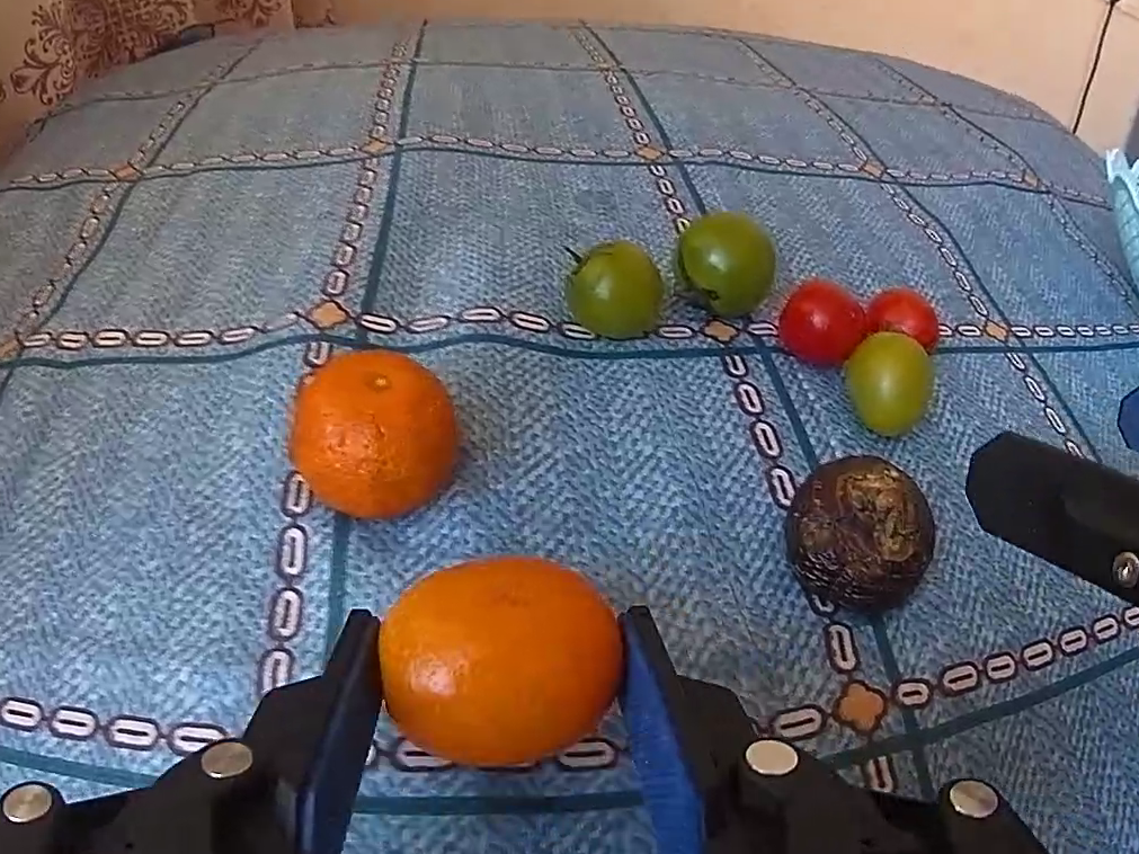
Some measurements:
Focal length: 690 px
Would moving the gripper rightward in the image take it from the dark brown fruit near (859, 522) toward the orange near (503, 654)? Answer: no
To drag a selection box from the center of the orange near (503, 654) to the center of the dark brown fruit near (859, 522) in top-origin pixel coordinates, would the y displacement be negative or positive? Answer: negative
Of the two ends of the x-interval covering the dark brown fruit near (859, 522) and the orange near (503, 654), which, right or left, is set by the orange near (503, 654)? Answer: left
